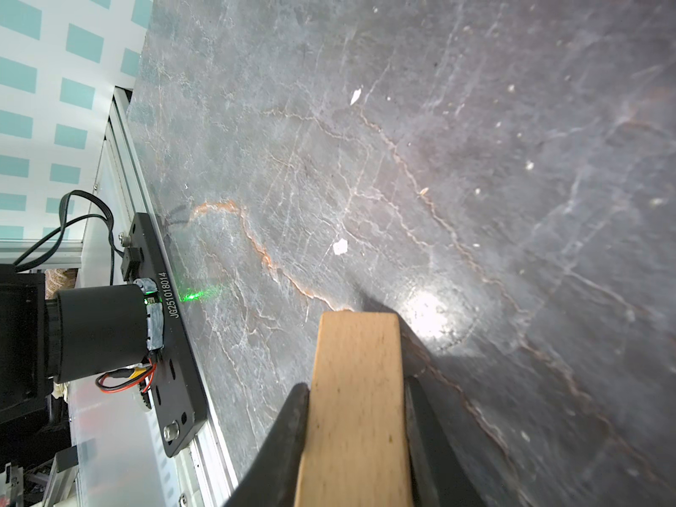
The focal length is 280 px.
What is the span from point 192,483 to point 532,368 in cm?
24.3

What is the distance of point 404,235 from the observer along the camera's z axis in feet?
0.327

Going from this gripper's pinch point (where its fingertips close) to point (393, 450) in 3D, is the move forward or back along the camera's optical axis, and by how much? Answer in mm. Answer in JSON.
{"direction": "back", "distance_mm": 25}

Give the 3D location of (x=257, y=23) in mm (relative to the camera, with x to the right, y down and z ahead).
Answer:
(-46, -123, 162)

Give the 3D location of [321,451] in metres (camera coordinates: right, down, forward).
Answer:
(-0.004, 0.047, 0.074)

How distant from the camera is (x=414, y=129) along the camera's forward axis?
9.7 centimetres

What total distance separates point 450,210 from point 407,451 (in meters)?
0.064

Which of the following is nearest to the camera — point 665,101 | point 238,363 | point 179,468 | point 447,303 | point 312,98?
point 665,101

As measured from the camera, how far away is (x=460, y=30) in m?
0.086

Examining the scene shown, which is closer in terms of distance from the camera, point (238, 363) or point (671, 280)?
point (671, 280)

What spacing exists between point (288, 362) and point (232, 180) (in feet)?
0.355

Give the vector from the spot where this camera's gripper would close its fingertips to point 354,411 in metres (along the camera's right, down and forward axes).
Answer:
(-0.001, -0.008, -0.019)

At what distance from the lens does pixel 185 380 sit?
0.675 ft

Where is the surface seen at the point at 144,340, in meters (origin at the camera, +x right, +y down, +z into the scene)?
(-0.144, 0.060, 0.222)

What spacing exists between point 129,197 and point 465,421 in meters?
0.393

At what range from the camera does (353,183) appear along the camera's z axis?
0.378ft

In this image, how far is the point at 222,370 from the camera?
18.9 centimetres

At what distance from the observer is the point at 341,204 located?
4.71 inches

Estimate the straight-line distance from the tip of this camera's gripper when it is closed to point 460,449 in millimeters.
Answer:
35

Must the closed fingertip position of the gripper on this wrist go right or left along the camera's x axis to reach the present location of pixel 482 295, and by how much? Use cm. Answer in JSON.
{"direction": "right", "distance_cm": 3.8}

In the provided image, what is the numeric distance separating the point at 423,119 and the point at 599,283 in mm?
67

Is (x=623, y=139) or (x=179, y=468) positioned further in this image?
(x=179, y=468)

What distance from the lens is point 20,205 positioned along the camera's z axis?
18.00 inches

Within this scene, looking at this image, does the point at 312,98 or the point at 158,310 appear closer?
the point at 312,98

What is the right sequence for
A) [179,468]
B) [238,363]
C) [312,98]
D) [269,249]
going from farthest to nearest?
[179,468], [238,363], [269,249], [312,98]

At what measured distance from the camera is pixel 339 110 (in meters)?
0.120

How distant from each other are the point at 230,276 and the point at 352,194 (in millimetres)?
106
